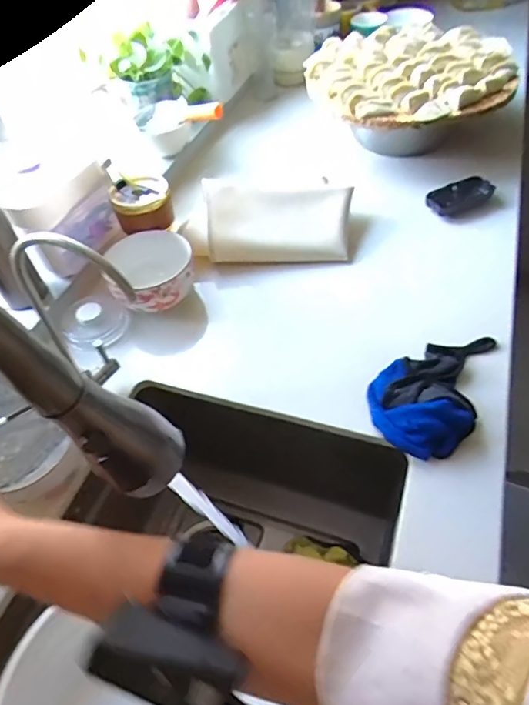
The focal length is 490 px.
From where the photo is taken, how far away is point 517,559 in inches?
28.35

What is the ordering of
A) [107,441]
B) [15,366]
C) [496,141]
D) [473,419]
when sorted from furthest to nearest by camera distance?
1. [496,141]
2. [473,419]
3. [107,441]
4. [15,366]

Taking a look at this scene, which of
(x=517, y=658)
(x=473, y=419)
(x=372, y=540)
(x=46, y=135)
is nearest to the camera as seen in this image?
(x=517, y=658)

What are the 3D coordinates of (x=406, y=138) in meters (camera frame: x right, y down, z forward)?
(0.239, -0.359, 0.818)

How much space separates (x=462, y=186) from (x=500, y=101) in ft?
0.433

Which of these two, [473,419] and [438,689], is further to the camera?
[473,419]

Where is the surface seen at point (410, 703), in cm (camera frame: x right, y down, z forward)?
(6.1, 14.7, 20.4)

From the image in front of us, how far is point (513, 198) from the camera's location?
2.653 feet

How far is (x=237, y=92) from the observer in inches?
43.14

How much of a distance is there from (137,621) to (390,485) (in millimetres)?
496

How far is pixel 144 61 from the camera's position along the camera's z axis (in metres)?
0.834

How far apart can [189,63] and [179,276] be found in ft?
1.742

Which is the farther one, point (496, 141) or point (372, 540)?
point (496, 141)

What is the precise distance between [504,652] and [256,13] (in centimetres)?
113.9

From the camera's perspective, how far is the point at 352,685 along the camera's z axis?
23.0 centimetres

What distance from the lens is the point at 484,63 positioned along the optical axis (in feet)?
2.777

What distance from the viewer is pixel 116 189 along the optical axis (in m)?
0.718

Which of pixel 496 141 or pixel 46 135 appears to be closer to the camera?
pixel 46 135

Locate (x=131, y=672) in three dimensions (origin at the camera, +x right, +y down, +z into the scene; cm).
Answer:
(-5.9, 14.2, 21.6)

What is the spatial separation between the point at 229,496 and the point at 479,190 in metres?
0.630

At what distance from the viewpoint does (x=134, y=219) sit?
2.324 ft

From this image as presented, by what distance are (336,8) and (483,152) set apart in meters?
0.565

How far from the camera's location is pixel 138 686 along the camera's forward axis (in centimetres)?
21.5
